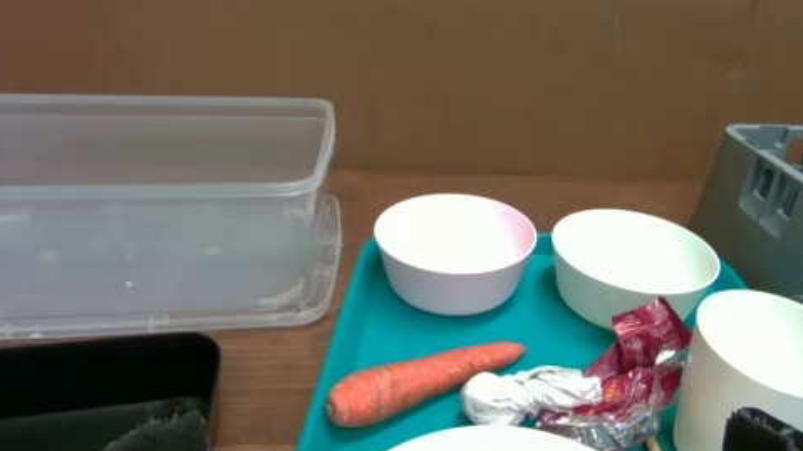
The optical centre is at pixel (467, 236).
[request] Identify the carrot and give its position relative to the camera as x, y, z in cm, using the axes x forward, y left, z up.
[reply] (28.9, 4.8, -8.3)
[request] in camera coordinates (x forward, y left, z up), what is the position of the small white cup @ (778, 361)? use cm.
[reply] (28.4, -16.4, -6.5)
[request] Can you work out the 3D position of the white wrapper relative to the camera? Please use x forward, y left, z up and give the numbers in cm.
[reply] (29.0, -2.0, -8.7)
